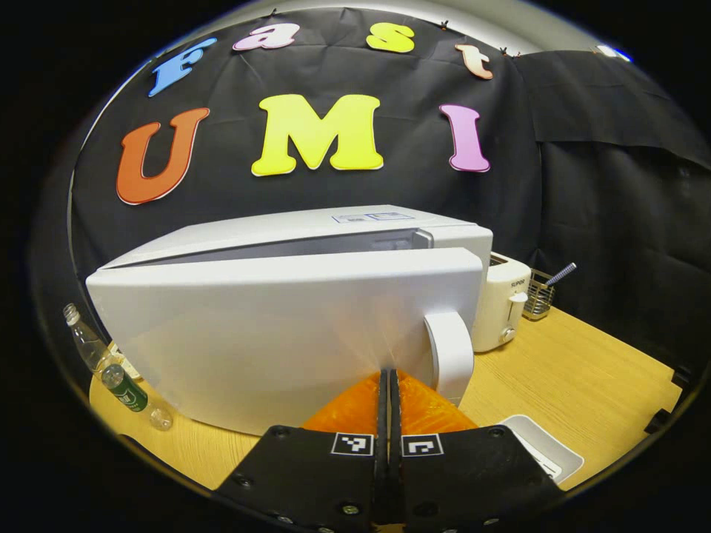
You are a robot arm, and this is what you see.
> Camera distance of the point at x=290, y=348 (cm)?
Around 11.8 cm
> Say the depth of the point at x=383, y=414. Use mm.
Around 87 mm
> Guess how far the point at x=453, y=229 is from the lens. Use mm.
Around 188 mm
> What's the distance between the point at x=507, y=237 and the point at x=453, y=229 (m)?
Around 0.719 m
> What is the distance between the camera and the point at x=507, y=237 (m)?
Around 0.729 m
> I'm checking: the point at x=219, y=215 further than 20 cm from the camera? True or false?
True
